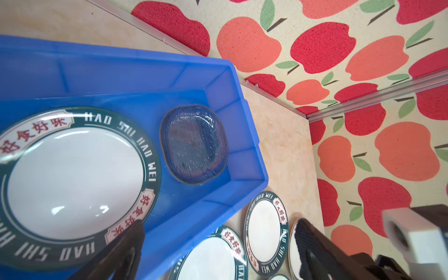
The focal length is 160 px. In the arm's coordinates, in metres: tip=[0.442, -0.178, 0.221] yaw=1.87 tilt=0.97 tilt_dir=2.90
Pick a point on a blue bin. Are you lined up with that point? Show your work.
Blue bin: pixel (121, 56)
Where the gripper would land if it went straight down: (144, 206)
Error right in the picture ~ -0.065 m
Error up in the picture ~ 0.161 m
Picture right, in the arm's axes = (cos(yaw), sin(yaw)) = (cos(1.87), sin(1.87)) = (-0.295, 0.956)
Picture up, in the arm's axes = (-sin(yaw), cos(yaw)) = (-0.956, -0.295)
Move = error right * picture right + error up * picture up = -0.065 * (-0.295, 0.956) + 0.161 * (-0.956, -0.295) = (-0.135, -0.110) m
Target = tip + move = (0.442, -0.178) + (-0.135, -0.110) = (0.307, -0.288) m
Distance to move = sqrt((-0.135)**2 + (-0.110)**2) = 0.174 m
Lined up (within 0.02 m)? 0.174 >= 0.02, so no
